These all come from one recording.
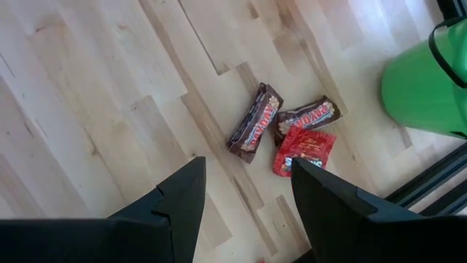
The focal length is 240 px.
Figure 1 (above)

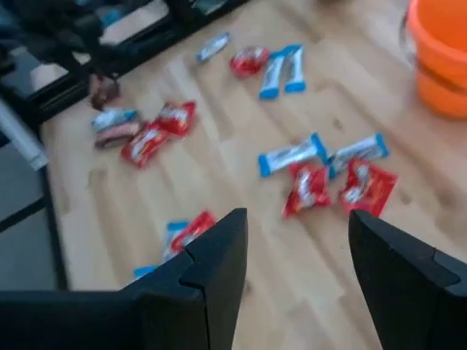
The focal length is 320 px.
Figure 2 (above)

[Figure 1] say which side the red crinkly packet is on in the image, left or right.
right

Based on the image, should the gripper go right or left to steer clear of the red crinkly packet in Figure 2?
left

